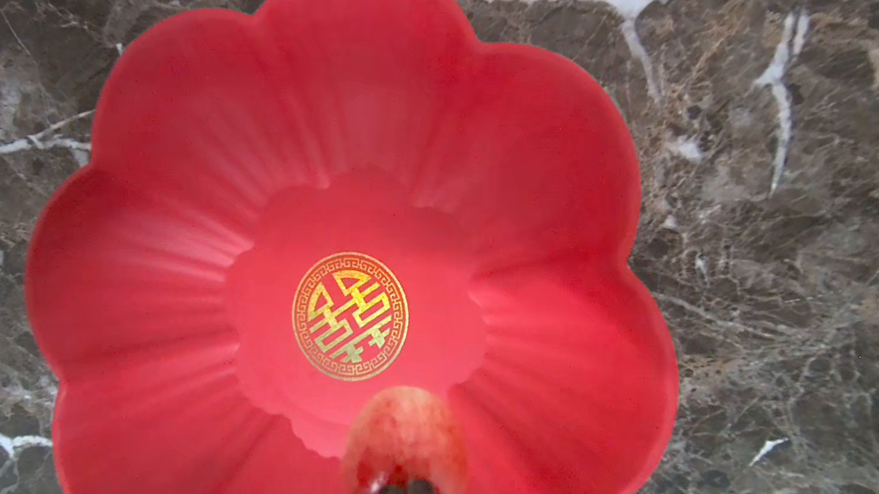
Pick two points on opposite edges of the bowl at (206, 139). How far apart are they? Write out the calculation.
Physical span ≈ 23.1 cm
Opposite edges: (51, 369), (627, 262)
Span in pixels = √((627 - 51)² + (369 - 262)²) = 586 px
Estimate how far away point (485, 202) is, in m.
0.180
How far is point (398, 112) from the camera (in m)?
0.178
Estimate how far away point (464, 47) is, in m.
0.146
